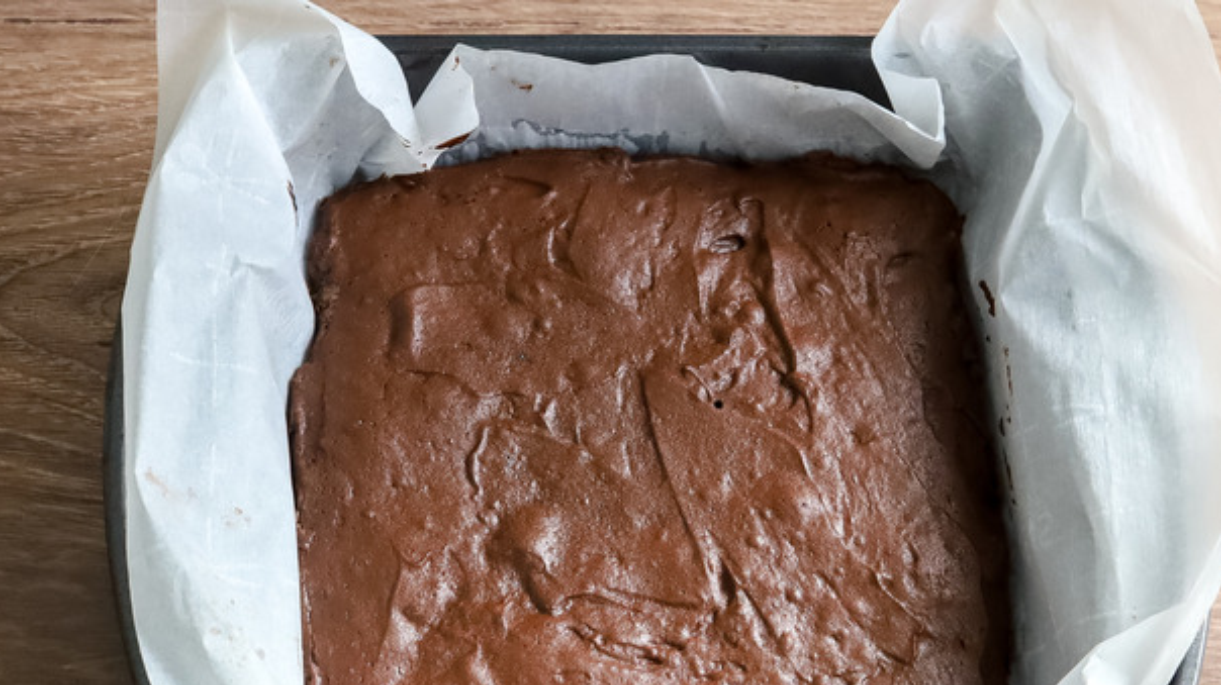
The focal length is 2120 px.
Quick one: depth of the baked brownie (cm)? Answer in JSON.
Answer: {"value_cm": 54.1}
